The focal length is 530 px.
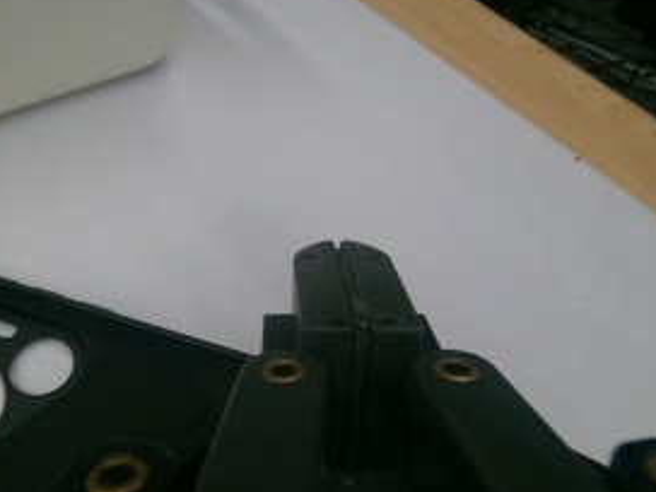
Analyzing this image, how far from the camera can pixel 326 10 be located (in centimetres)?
27.9

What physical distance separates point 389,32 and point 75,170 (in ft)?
0.571

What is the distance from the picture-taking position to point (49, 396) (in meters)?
0.142

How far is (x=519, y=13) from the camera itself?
5.282 ft

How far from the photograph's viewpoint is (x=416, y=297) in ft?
0.610

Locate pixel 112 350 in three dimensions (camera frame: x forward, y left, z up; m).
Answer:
(0.152, 0.065, -0.031)

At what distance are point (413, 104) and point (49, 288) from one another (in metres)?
0.173

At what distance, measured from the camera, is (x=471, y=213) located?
214 millimetres

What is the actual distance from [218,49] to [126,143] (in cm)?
7.4

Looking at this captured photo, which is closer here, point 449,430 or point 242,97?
point 449,430

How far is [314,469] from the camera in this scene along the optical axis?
53 mm

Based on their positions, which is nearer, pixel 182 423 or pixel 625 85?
pixel 182 423

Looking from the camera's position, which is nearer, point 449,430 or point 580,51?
point 449,430

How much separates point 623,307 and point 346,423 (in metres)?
0.161

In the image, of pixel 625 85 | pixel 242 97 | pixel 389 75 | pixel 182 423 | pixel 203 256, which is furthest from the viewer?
pixel 625 85

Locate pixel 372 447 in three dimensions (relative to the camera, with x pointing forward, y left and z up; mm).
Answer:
(80, -7, -31)

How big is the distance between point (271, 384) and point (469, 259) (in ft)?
0.481

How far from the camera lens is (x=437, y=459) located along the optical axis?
65mm

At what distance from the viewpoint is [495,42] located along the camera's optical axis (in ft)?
1.063

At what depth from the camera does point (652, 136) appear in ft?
0.982

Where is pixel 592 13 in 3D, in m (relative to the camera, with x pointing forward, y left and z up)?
(1.731, -0.837, 0.740)

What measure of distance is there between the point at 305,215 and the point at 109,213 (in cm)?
7.1

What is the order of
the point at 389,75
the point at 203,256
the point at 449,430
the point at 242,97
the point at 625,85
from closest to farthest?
the point at 449,430
the point at 203,256
the point at 242,97
the point at 389,75
the point at 625,85
